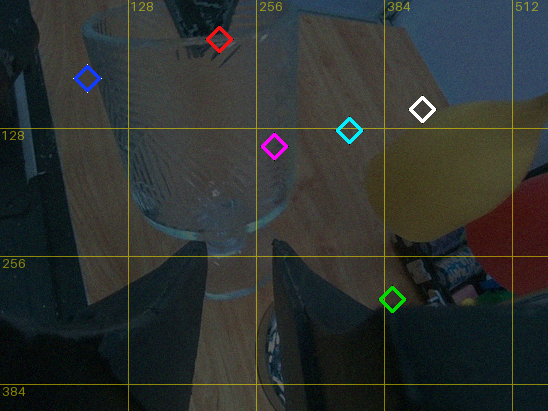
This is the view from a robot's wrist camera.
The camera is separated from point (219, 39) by 93 millimetres.
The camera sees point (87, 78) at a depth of 406 millimetres.
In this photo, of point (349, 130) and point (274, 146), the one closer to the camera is point (274, 146).
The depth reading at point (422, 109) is 699 millimetres.
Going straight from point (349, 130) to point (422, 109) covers 211 millimetres.
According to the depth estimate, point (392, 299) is 475 millimetres from the camera.
